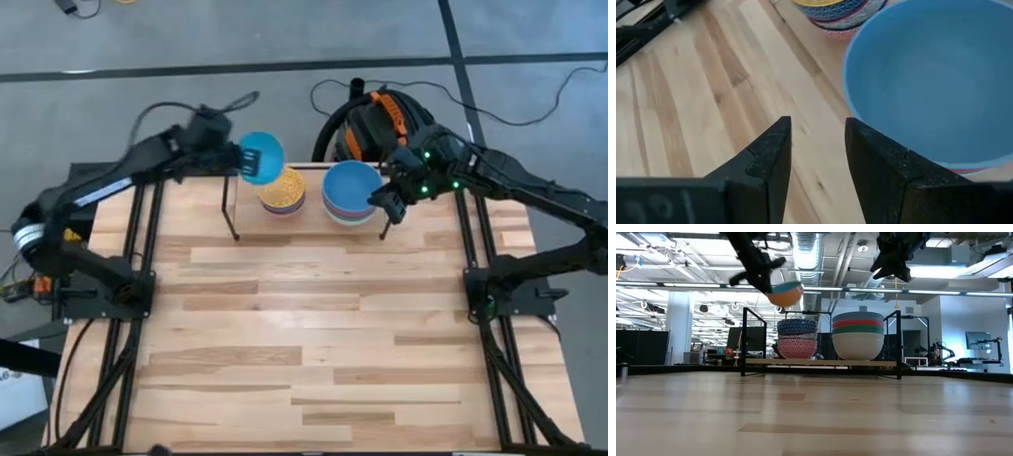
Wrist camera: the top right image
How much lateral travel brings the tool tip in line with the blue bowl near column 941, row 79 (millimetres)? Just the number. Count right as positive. 132
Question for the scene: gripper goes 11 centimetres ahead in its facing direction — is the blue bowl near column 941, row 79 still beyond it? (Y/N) Y
